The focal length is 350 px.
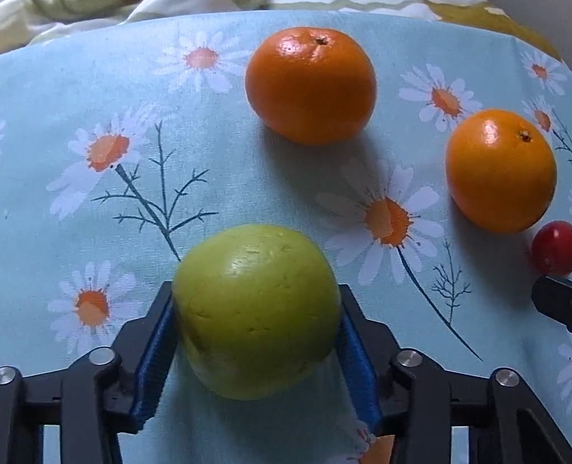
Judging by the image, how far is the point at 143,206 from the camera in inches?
5.39

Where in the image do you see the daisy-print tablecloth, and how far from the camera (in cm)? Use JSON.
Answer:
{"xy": [146, 95], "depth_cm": 15.9}

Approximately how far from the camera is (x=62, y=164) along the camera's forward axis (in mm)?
138

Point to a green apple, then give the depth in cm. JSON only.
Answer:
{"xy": [256, 308], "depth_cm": 8.5}

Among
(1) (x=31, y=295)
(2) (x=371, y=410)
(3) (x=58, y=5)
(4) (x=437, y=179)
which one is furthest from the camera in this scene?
(3) (x=58, y=5)

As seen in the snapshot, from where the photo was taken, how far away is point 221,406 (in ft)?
0.37

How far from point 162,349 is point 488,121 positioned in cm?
15.2

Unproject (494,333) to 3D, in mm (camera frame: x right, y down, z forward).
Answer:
(97, 49, 136)

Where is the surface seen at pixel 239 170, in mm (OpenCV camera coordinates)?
(-20, -27, 149)

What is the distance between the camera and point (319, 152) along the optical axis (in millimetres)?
158

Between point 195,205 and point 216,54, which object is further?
point 216,54

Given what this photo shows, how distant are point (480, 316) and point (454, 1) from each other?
2.070 ft

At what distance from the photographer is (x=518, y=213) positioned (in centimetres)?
12.5

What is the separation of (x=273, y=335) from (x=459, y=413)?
0.171 feet

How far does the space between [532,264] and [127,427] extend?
191 millimetres

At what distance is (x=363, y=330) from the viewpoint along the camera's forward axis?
94 millimetres

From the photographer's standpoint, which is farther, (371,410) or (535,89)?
(535,89)

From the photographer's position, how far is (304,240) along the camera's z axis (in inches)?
3.91

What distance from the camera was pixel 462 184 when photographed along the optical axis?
135mm
